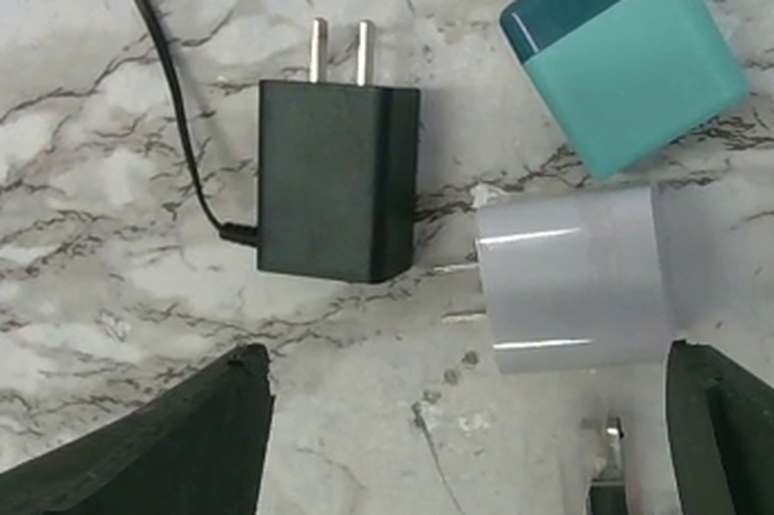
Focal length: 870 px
Which piece, right or left, would the teal plug at (620, 47) land in if the picture were sliced top to bottom at a point between the black plug at (335, 142) and the teal plug at (620, 47)?

Right

If a loop walks image rows from top to bottom, which of the black plug at (335, 142) or the teal plug at (620, 47) does it hit last?

The black plug

If a detector's box slid from the black plug at (335, 142) onto the teal plug at (620, 47) by mistake, did it slide right or left?

Right

